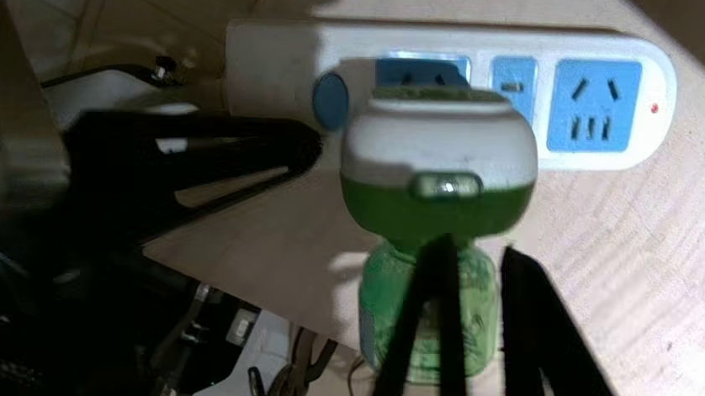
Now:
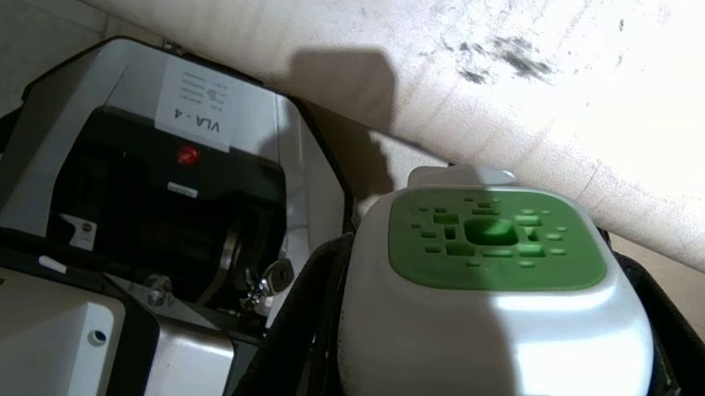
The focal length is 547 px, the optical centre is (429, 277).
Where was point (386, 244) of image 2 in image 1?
on the gripper
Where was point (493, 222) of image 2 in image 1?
moved
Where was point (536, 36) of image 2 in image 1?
[597, 349]
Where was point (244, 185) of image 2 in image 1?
hidden
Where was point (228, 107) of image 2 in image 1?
hidden
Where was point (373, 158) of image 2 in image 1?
hidden
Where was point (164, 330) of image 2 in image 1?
out of view
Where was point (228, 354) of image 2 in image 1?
out of view
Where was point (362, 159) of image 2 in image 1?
hidden
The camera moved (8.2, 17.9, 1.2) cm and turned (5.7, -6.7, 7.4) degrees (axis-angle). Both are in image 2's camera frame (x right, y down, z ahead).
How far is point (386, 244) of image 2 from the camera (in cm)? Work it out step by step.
Same point in image 1: it moves with the camera, so can't triangulate
Estimated depth ~ 9.0 cm
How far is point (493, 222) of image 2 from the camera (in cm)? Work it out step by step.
Same point in image 1: it moved, so can't triangulate
Estimated depth ~ 9.5 cm
